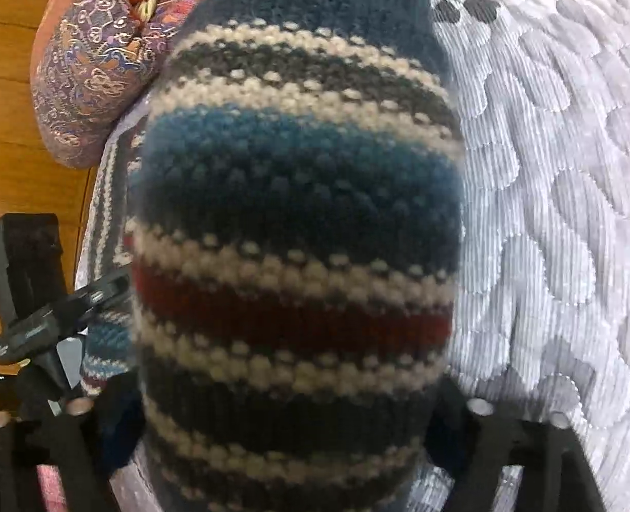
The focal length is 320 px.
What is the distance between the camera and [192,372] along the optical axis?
58 mm

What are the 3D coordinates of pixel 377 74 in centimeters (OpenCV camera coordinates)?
(1.4, -3.8, 5.7)

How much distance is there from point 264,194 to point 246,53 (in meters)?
0.032

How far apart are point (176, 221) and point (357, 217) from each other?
35 mm

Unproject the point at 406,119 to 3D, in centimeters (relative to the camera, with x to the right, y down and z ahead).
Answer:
(1.9, -2.8, 5.9)

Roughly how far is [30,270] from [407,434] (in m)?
0.260

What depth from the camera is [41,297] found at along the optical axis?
0.569 feet

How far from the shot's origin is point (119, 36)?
25.5cm

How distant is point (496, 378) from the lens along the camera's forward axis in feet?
0.296

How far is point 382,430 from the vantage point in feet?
0.199

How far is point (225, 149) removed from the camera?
56 millimetres

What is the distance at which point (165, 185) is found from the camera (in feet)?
0.197

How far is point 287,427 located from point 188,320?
0.029 meters

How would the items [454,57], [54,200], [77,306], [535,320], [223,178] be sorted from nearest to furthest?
1. [223,178]
2. [535,320]
3. [454,57]
4. [77,306]
5. [54,200]

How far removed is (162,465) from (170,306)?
0.161 ft

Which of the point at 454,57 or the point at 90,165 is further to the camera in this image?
the point at 90,165

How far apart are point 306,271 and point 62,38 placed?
19.71 inches

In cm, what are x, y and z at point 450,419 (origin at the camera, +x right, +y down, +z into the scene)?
(3.9, 4.5, 7.5)

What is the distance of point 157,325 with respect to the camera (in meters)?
0.062

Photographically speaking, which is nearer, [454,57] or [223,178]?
[223,178]

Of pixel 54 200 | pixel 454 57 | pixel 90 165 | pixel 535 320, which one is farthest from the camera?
pixel 54 200

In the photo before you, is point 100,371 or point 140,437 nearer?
point 140,437

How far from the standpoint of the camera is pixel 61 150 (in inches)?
20.50
